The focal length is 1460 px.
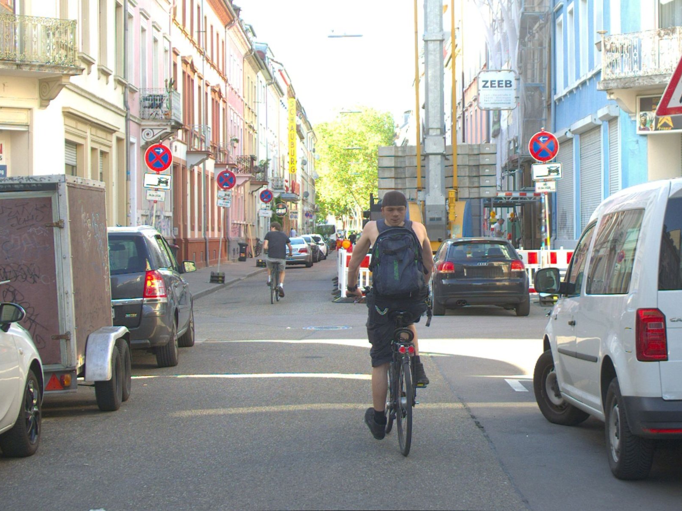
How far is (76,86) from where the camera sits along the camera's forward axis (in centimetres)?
2946

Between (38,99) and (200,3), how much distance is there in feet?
83.3

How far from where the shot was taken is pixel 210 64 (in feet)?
191

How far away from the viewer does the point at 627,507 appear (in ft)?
26.5

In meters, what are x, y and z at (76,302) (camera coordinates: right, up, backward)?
(-2.11, -0.37, -11.69)

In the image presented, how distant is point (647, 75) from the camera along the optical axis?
93.9ft

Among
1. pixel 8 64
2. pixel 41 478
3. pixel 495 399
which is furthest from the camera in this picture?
pixel 8 64

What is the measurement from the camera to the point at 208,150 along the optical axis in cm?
5412

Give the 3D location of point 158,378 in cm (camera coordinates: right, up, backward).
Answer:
(-191, -128, -1530)

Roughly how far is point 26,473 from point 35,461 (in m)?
0.43

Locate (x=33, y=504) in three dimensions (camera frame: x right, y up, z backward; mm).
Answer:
(-1732, -1396, -8272)

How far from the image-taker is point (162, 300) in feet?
52.6

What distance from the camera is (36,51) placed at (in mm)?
29703

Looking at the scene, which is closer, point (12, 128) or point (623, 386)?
point (623, 386)

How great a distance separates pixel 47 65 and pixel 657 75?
11855mm

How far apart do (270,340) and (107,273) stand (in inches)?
274

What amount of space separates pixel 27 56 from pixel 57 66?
61 cm

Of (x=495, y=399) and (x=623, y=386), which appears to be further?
(x=495, y=399)

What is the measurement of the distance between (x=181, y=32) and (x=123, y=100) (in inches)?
426

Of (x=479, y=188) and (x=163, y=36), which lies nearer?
(x=479, y=188)

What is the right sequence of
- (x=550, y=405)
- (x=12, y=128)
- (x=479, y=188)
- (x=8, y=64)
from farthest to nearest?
(x=479, y=188) > (x=12, y=128) > (x=8, y=64) > (x=550, y=405)

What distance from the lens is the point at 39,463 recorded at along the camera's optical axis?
9751mm

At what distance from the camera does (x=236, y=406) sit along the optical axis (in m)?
12.6
